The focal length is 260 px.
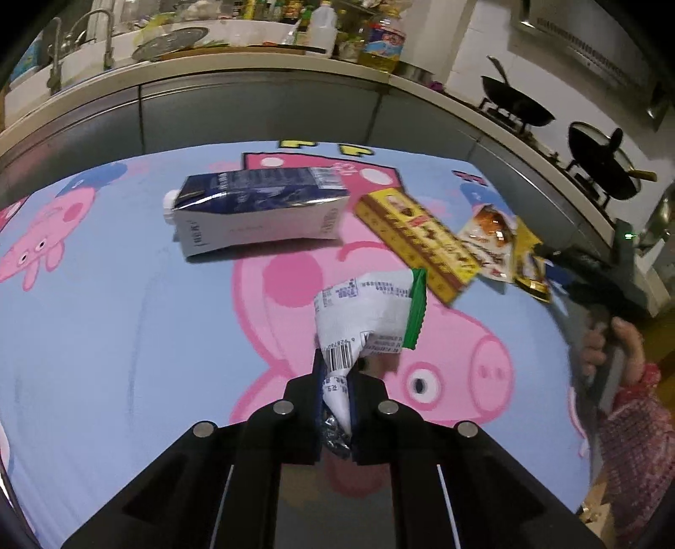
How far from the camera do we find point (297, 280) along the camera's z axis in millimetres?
187

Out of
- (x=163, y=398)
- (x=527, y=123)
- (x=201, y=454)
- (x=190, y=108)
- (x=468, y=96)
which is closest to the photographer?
(x=201, y=454)

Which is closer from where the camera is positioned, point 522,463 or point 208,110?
point 522,463

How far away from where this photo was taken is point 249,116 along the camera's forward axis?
53.2 centimetres

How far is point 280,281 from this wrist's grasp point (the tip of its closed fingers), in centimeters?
7.6

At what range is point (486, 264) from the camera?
248 millimetres

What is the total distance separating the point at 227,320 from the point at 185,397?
0.184 feet

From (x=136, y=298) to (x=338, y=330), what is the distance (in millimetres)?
148

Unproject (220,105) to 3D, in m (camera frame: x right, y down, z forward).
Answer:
(-0.269, -0.437, 0.454)

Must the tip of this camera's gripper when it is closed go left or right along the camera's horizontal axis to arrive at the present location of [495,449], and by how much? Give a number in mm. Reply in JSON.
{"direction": "right", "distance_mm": 45}

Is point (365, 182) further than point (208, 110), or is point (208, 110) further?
point (208, 110)

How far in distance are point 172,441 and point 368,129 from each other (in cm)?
101.1

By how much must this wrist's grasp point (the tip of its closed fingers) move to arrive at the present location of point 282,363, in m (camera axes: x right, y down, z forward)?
(-0.031, 0.009, 0.020)

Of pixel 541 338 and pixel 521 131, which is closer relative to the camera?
pixel 541 338

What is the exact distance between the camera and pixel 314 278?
191 mm

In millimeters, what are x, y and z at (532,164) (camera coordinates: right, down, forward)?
(523, -331, 472)

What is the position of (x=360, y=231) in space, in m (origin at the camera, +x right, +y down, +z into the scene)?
(0.024, -0.055, 0.234)

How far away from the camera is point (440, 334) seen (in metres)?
0.190

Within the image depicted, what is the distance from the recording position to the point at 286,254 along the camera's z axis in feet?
0.649

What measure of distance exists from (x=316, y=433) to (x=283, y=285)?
0.126 m

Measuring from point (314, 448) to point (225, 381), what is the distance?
9.3 centimetres

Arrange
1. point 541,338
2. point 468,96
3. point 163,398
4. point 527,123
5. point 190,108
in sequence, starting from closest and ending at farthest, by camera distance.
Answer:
point 163,398
point 541,338
point 190,108
point 527,123
point 468,96

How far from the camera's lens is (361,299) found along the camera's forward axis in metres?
0.113

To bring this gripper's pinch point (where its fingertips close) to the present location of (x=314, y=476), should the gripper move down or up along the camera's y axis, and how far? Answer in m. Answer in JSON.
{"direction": "down", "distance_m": 0.068}

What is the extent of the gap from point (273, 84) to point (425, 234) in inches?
23.57

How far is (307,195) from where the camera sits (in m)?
0.167

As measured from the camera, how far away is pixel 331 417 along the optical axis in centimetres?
9.1
